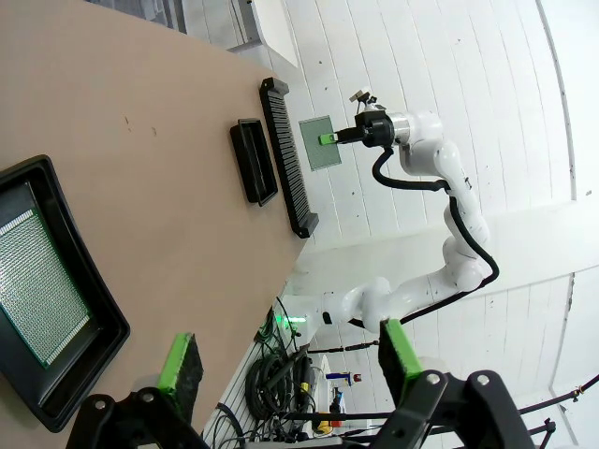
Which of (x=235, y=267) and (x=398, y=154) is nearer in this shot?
(x=235, y=267)

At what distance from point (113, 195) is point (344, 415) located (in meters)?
0.811

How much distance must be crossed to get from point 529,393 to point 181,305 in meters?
3.099

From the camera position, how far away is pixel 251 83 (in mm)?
846

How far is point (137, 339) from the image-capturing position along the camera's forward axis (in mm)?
340

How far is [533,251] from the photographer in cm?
184.4

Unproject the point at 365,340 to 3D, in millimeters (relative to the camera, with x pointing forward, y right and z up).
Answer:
(2354, 492, -809)

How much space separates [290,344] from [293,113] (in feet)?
5.031

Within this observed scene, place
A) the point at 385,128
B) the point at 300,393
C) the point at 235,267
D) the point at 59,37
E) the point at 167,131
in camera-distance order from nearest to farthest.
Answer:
the point at 59,37 → the point at 167,131 → the point at 235,267 → the point at 385,128 → the point at 300,393

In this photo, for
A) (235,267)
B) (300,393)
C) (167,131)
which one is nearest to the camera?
(167,131)

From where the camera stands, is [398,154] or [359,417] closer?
[359,417]

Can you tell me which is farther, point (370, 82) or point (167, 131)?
point (370, 82)

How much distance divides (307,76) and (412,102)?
693 millimetres

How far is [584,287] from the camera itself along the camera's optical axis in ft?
6.065

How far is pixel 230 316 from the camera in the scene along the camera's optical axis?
560mm

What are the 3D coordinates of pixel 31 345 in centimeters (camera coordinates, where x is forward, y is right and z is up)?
(20.7, -22.2, -9.7)

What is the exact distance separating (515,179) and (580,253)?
2.346ft

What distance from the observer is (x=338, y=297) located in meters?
1.159

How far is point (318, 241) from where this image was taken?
2282mm

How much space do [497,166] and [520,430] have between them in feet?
7.356

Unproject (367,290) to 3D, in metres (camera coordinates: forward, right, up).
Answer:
(1.148, 0.241, -0.213)

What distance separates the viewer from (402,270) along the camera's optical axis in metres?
2.107

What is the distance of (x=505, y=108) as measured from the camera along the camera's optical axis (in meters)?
1.774
